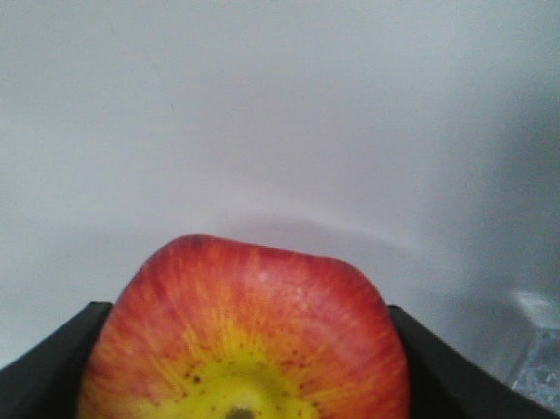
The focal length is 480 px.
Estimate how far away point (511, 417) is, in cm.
7.2
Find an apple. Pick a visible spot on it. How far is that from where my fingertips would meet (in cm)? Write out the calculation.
Where the fingertips would meet: at (247, 341), depth ≈ 12.0 cm
Apple: at (240, 353), depth ≈ 8.7 cm
Ahead = object depth − fingertip depth = 8.7 − 12.0 = -3.3 cm
Right of the fingertips ≈ -0.1 cm
Down from the fingertips ≈ -0.6 cm
Distance = √(ahead² + right² + down²) = √((-3.3)² + (-0.1)² + (-0.6)²) = 3.4 cm
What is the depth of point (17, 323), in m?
0.153
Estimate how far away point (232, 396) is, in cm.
8.7
